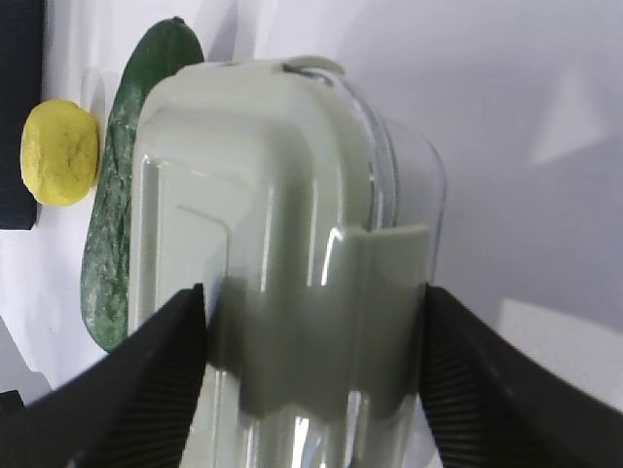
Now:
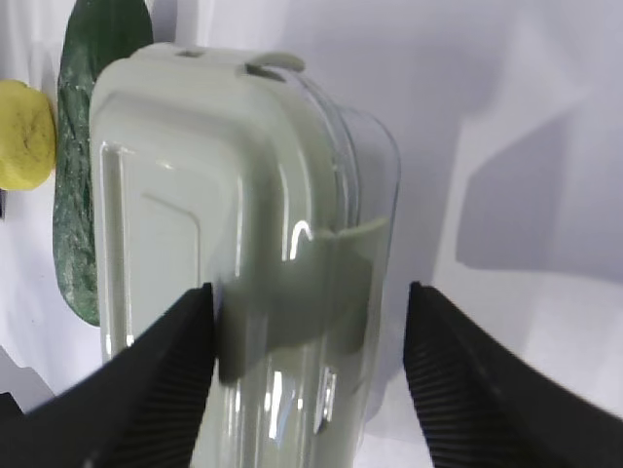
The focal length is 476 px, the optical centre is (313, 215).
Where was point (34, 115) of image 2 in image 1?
[81, 136]
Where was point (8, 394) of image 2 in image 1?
[16, 392]
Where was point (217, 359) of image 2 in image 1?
on the gripper
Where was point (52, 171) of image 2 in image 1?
[90, 192]
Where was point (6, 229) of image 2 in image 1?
[38, 235]
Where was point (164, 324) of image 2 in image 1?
on the gripper
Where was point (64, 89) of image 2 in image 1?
[114, 126]
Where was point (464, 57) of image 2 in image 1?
[518, 160]
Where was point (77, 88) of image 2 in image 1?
[126, 127]
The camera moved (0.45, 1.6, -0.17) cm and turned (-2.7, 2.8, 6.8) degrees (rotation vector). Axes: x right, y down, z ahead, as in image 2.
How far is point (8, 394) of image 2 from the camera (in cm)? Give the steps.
In image 1: (16, 392)
Lens distortion: small
With the camera's turn undone = (16, 392) rotated by (2.7, -2.8, -6.8) degrees = (11, 407)
Disparity in y = 407 - 394 = 13 px
Pixels from centre = 407 - 215 = 192 px
Depth = (focal length * move down - pixels from centre * move ahead) / disparity = (476 * 1.6 - 192 * (-0.17)) / 13 = (761.6 - (-32.64)) / 13 = 794.24 / 13 = 61.1 cm
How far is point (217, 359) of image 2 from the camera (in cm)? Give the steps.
In image 1: it moves with the camera, so can't triangulate
Depth ~ 12.0 cm
